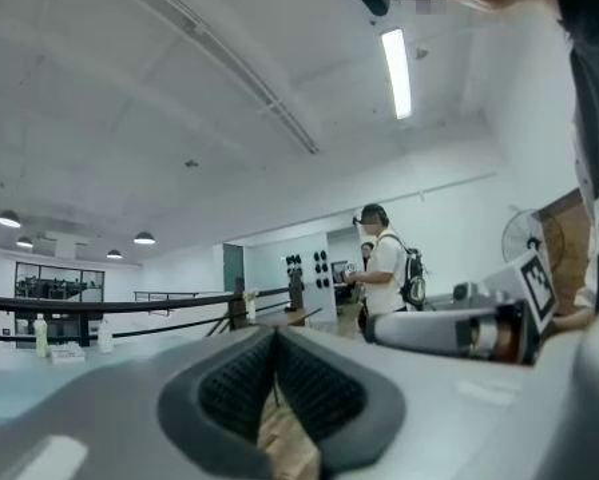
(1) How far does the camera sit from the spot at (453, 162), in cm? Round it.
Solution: 275cm.
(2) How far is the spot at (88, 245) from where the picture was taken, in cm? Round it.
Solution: 446cm.
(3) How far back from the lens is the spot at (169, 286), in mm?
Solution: 5254mm.
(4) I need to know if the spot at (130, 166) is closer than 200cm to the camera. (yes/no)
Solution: No.
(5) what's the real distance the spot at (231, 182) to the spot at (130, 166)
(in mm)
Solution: 2314mm.
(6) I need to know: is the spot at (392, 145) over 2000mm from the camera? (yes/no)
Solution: Yes.
